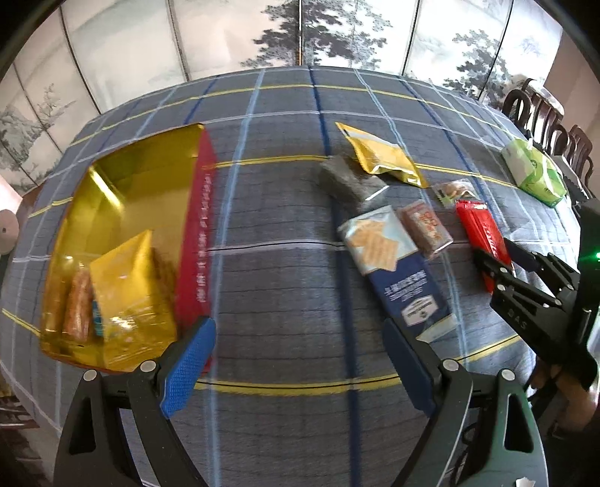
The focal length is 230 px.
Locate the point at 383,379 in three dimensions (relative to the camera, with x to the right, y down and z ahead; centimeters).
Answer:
(6.0, 8.9, 14.1)

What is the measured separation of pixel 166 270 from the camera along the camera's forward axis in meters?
0.170

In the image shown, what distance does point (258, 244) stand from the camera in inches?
7.51

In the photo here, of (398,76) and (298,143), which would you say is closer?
(298,143)

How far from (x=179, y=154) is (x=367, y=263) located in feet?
0.780

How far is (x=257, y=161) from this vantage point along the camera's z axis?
0.237m

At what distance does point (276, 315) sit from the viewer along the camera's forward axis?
16.4 centimetres

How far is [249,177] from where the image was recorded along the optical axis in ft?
0.743

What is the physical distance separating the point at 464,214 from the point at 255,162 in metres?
0.230

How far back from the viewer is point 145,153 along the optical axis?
0.212 metres

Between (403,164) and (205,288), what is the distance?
22.4cm

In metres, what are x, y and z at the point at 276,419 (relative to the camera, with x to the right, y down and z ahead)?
(-0.016, 0.113, 0.129)

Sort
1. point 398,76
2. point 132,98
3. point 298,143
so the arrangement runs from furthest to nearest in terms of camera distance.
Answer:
point 132,98 → point 398,76 → point 298,143

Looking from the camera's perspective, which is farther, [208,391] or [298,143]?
[298,143]

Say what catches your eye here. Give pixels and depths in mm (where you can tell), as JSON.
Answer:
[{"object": "clear cookie bag", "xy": [455, 191]}, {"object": "gold tin box", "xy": [198, 224], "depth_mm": 166}, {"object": "red packet", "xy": [481, 224], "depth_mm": 181}, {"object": "blue cracker pack", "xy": [394, 270], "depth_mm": 164}, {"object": "yellow bag", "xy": [382, 157], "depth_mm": 201}, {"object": "grey packet", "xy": [341, 180], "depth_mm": 190}]

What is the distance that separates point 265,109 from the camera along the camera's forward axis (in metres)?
0.293

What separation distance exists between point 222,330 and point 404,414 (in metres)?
0.151

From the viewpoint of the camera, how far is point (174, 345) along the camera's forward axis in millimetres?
81
